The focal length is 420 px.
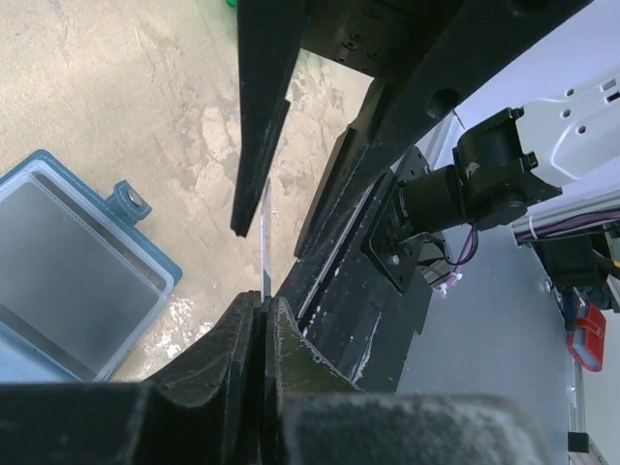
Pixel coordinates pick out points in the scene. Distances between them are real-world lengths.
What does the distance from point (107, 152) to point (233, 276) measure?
0.371 feet

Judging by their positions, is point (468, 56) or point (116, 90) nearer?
point (468, 56)

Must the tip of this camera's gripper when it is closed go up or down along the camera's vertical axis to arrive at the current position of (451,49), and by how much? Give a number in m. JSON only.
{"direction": "up", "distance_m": 0.070}

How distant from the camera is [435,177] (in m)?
0.43

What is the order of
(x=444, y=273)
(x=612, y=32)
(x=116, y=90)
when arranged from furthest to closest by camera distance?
1. (x=612, y=32)
2. (x=444, y=273)
3. (x=116, y=90)

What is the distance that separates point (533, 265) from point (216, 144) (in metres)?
0.67

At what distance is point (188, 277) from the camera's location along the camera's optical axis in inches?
10.26

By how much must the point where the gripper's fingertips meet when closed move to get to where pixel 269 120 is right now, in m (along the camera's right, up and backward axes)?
(0.004, 0.059, 0.020)

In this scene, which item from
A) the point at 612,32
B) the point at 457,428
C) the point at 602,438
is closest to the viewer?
the point at 457,428

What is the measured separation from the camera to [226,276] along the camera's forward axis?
11.11 inches

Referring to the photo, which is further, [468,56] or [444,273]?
[444,273]

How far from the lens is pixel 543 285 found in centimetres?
77.7

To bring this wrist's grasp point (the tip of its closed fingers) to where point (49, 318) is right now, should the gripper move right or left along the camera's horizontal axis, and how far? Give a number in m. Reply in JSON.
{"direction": "left", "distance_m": 0.103}

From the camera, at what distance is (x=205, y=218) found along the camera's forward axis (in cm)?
28.2

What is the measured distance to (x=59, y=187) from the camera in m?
0.20

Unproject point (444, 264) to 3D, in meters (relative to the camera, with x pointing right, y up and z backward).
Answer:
(0.150, -0.037, -0.479)

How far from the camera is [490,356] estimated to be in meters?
0.54

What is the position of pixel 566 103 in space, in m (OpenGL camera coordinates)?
(0.199, 0.101, -0.337)

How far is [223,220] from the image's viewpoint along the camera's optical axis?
29.3cm

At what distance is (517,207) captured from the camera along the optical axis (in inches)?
14.53

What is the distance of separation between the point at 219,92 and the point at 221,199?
9.0 cm

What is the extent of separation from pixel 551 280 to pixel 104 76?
832 mm

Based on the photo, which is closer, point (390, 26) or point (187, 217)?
point (390, 26)

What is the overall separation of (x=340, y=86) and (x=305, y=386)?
17.14 inches

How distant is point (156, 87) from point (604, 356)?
3.238 ft

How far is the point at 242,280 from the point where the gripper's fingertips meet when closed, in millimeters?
148

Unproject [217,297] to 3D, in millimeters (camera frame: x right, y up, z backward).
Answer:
(-61, -43, -272)
